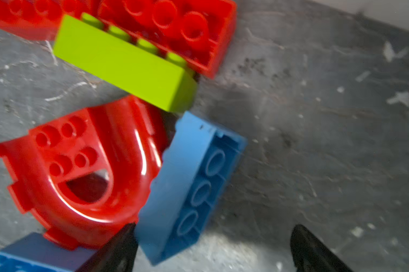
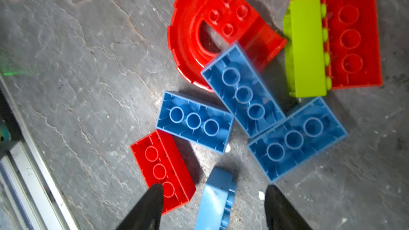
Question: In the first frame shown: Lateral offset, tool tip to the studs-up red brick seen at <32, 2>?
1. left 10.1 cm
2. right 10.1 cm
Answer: 1

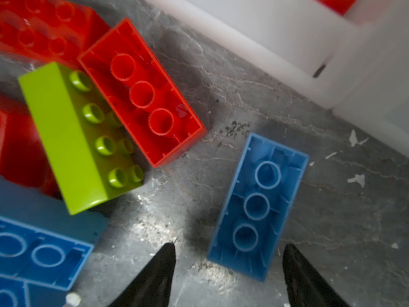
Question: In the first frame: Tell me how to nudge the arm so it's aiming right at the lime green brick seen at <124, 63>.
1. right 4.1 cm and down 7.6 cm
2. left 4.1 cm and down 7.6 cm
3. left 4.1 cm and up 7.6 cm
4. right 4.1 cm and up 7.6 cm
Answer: 3

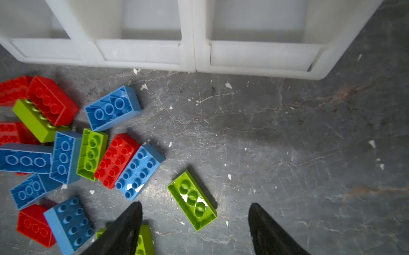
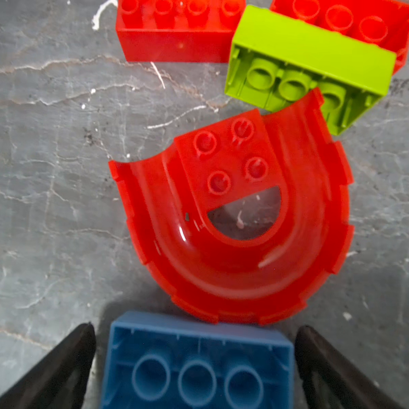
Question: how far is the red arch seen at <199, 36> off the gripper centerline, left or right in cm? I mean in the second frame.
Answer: Left 1.1 cm.

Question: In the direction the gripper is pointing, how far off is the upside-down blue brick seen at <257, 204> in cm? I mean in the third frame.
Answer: 0.9 cm.

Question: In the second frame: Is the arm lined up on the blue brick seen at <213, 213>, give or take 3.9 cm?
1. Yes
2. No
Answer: 2

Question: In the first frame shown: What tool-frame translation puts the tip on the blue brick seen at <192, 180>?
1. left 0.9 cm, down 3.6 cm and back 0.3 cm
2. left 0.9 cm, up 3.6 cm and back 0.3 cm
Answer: 2

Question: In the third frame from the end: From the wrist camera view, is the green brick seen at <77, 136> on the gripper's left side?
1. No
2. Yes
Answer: 2

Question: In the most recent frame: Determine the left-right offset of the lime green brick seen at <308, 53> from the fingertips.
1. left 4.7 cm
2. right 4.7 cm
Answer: 2

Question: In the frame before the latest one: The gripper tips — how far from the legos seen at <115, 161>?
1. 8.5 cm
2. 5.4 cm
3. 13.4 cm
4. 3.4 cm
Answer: 3

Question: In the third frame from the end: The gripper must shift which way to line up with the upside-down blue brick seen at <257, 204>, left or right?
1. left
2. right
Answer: 2

